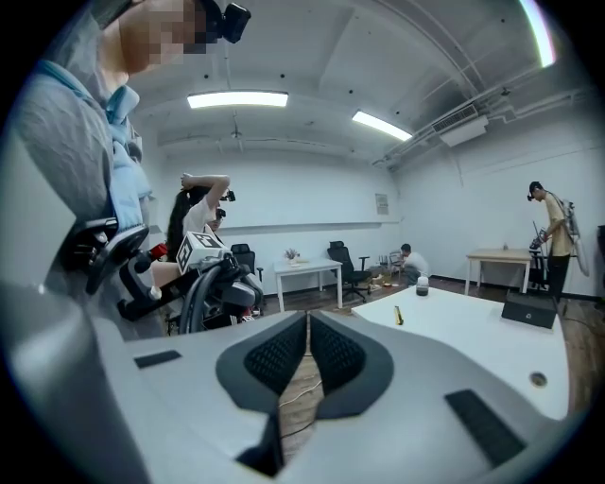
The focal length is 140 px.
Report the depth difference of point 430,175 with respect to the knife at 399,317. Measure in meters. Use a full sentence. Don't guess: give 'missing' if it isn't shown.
The offset in depth of point 430,175 relative to the knife at 399,317 is 2.00 metres.
